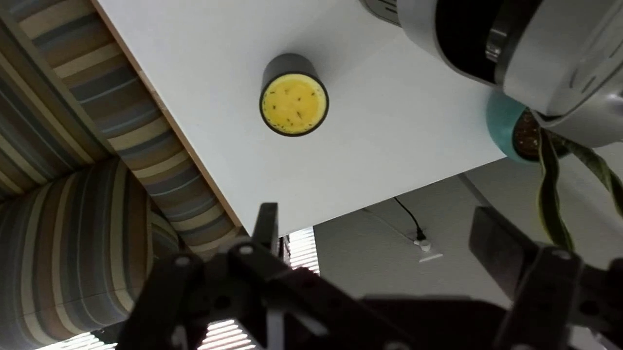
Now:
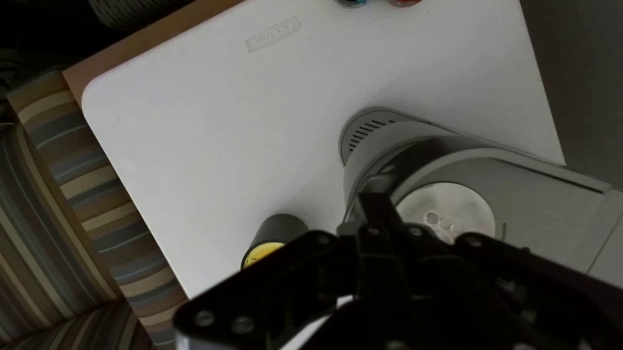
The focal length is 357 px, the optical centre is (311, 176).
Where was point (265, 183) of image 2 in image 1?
[273, 17]
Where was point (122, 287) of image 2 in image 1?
[111, 140]
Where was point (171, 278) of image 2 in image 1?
[166, 128]
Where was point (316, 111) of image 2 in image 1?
out of view
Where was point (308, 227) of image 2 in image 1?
[316, 68]
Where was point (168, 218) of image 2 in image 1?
[165, 57]
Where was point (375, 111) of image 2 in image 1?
out of view
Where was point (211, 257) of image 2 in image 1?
[214, 101]
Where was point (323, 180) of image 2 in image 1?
[334, 14]
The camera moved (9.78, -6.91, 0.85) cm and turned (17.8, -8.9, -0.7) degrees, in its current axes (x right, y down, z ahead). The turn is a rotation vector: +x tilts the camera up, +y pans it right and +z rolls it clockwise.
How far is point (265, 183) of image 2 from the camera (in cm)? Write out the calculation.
Same point in image 1: (273, 17)
Lens distortion: small
With the camera's turn undone = (273, 17) rotated by (-17.8, 8.9, 0.7) degrees = (331, 138)
Parallax in x = 331 - 265 = 66 px
Pixels from centre = 331 - 311 = 20 px
Depth = (focal length · move right - pixels from centre · move ahead) / parallax = (357 · 9.78 - 20 · 0.85) / 66 = (3491.46 - 17) / 66 = 3474.46 / 66 = 52.6 cm
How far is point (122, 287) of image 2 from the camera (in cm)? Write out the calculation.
Same point in image 1: (111, 140)
Lens distortion: small
With the camera's turn undone = (111, 140) rotated by (-17.8, 8.9, 0.7) degrees = (176, 249)
Parallax in x = 176 - 122 = 54 px
Pixels from centre = 176 - 311 = -135 px
Depth = (focal length · move right - pixels from centre · move ahead) / parallax = (357 · 9.78 - (-135) · 0.85) / 54 = (3491.46 - (-114.75)) / 54 = 3606.21 / 54 = 66.8 cm
